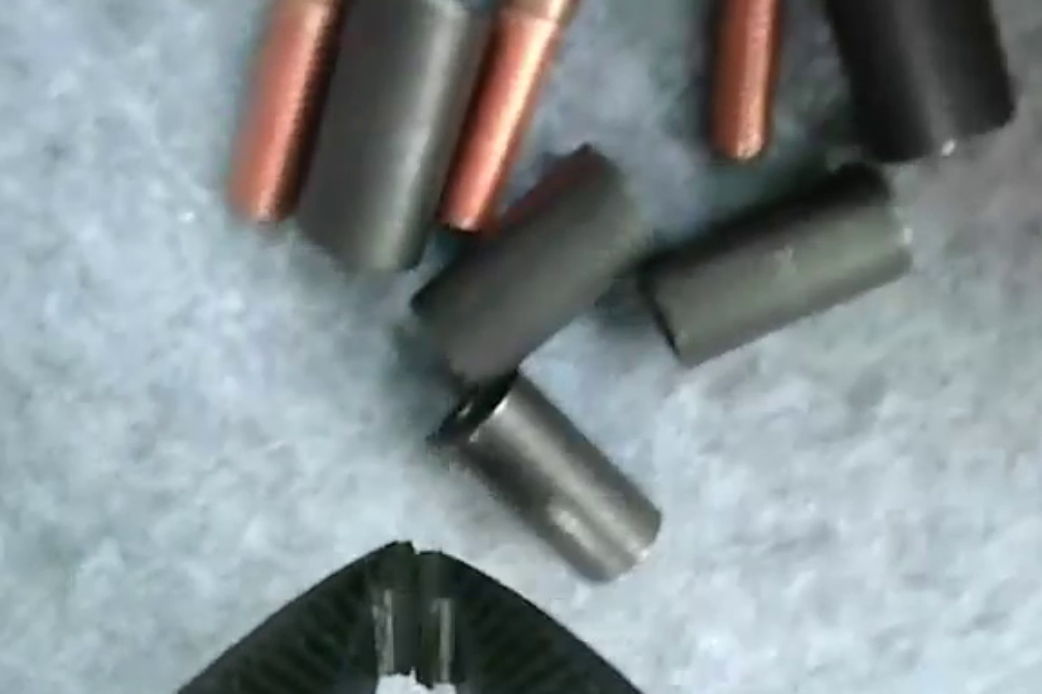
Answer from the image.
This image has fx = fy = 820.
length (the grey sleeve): 3.6cm
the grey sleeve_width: 1.5cm
